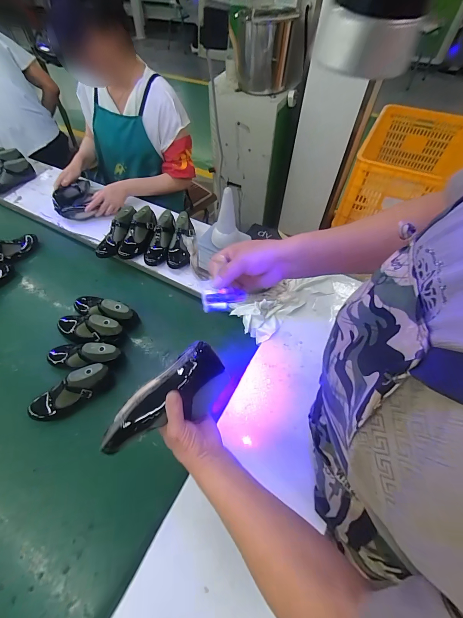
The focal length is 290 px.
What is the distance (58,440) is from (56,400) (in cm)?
9.0

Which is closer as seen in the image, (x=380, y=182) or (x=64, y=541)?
(x=64, y=541)

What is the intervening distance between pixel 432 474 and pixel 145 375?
639 millimetres

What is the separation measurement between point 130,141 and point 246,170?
2.729 ft

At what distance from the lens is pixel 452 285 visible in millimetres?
219

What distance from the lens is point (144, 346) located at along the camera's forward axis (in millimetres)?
752

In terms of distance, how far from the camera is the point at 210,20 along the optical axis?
428 millimetres

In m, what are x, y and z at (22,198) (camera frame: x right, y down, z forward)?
(-0.817, -0.435, 1.049)

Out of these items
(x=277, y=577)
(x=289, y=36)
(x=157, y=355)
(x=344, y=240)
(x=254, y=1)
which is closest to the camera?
(x=277, y=577)

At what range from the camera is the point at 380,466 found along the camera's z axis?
0.232 meters

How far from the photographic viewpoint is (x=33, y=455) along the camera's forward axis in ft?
2.019

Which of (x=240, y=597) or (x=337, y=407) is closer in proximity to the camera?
(x=337, y=407)

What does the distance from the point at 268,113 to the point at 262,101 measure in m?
0.060

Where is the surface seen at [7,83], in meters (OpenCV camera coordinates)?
(-1.095, -1.100, 1.277)

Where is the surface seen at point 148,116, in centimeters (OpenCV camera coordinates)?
(-28.0, -64.1, 91.5)

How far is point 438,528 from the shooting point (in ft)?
0.592

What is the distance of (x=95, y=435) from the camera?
65.9 centimetres

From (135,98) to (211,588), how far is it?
4.025 feet

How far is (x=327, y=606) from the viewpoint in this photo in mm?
287

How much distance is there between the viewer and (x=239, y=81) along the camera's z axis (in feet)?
4.307

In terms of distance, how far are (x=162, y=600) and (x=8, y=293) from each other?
91.3 centimetres

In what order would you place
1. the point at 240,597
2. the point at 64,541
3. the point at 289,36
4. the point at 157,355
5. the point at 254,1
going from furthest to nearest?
the point at 254,1 → the point at 289,36 → the point at 157,355 → the point at 64,541 → the point at 240,597

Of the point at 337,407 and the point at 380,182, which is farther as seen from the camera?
the point at 380,182
